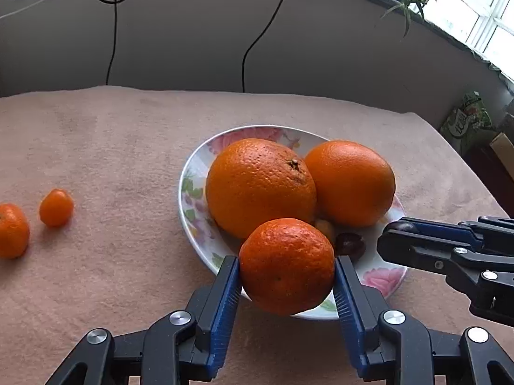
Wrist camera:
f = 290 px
The flowered white plate at 188,197 needs to end up where the tangerine at 287,266 is; how far left/right, up/down and forward/back should it go by the camera's axes? Round it.
3 inches to the right / 1 inch down / 3 inches back
What horizontal direction, left or right, takes the dark purple fruit at 349,244 to the flowered white plate at 188,197 in this picture?
Left
Would the gripper, opening to 0.66 inches, be too small for the tangerine?
Yes
For the kumquat to end up at the tangerine, does it shift right or left?
Right
To land on the kumquat, should the tangerine move up or down on screen?
Up
Depth from the camera, the dark purple fruit at 349,244 as reference: is the tangerine farther or closer?
Closer
